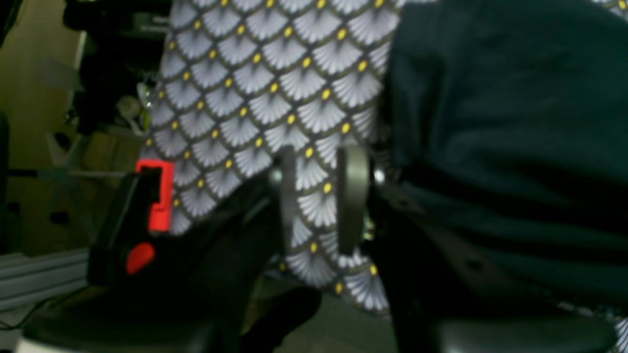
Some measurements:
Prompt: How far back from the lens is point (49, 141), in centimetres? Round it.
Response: I'd say 146 cm.

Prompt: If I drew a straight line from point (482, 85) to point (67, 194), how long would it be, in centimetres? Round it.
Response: I get 195 cm.

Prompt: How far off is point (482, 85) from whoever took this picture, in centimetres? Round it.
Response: 14 cm, roughly.

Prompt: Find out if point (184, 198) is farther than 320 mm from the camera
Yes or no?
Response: No

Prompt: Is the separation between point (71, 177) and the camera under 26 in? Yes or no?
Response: No

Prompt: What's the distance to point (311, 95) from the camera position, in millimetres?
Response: Maybe 178 mm.

